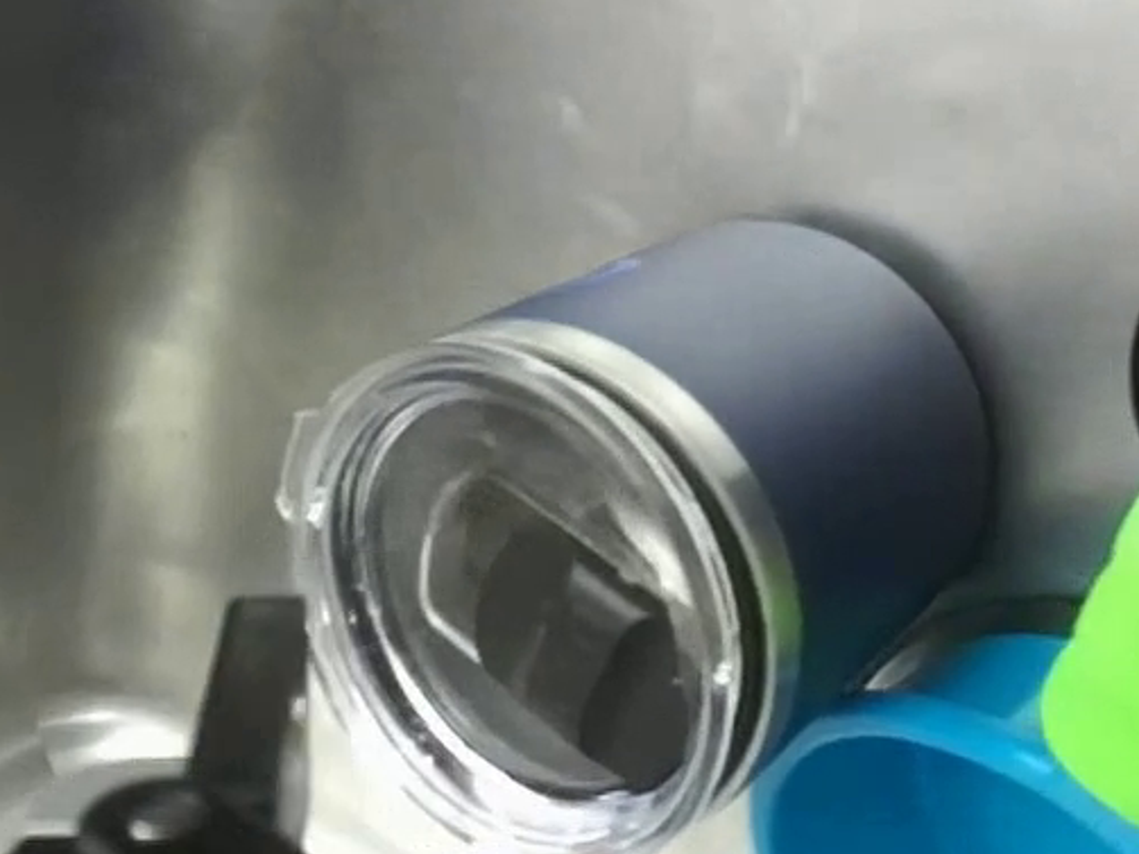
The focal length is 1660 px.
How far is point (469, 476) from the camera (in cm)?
25.9
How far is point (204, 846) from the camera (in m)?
0.112
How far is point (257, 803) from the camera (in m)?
0.125
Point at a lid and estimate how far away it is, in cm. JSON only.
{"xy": [535, 615], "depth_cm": 25.8}
